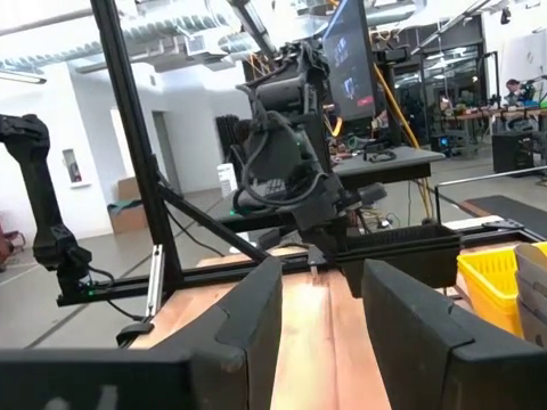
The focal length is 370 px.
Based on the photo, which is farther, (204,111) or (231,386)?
(204,111)

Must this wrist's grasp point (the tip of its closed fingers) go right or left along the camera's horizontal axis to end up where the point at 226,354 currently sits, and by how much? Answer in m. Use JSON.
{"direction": "left", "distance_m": 0.023}

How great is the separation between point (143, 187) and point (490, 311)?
660 millimetres

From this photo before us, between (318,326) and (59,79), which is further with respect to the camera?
(59,79)

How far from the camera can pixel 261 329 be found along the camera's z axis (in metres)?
0.073

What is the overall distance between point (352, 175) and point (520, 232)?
473 mm

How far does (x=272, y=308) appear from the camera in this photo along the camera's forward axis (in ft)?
0.282

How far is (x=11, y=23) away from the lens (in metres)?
4.047

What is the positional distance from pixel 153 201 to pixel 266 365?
74.7 cm

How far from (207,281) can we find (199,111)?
441.1 centimetres

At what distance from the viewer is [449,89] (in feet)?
14.470

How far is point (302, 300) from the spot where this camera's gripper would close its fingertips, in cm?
56.7

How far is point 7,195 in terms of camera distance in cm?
463.4

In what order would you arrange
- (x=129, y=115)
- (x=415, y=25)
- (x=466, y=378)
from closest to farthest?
(x=466, y=378), (x=129, y=115), (x=415, y=25)

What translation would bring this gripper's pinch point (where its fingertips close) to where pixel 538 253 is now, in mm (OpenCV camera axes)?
(211, 23, 194)

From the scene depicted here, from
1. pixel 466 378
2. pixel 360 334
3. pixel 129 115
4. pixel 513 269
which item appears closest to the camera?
pixel 466 378

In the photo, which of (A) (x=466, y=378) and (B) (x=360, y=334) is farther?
(B) (x=360, y=334)

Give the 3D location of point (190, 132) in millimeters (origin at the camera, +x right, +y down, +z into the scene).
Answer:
(-1088, -958, 4948)

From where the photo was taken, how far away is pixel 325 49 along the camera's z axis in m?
1.434

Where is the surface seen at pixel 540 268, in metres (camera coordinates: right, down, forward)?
(0.196, 0.046, 0.258)

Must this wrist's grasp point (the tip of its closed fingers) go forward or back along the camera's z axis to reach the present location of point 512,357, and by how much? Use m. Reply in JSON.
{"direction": "back", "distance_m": 0.066}

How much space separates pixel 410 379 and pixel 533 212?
3.287 meters

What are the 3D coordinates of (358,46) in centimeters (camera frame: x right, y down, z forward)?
(26.6, -49.5, 113.6)

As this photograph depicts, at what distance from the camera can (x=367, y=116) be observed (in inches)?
43.89

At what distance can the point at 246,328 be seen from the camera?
0.214 feet

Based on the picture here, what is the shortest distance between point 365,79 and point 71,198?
4759 millimetres

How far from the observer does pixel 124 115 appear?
2.446ft
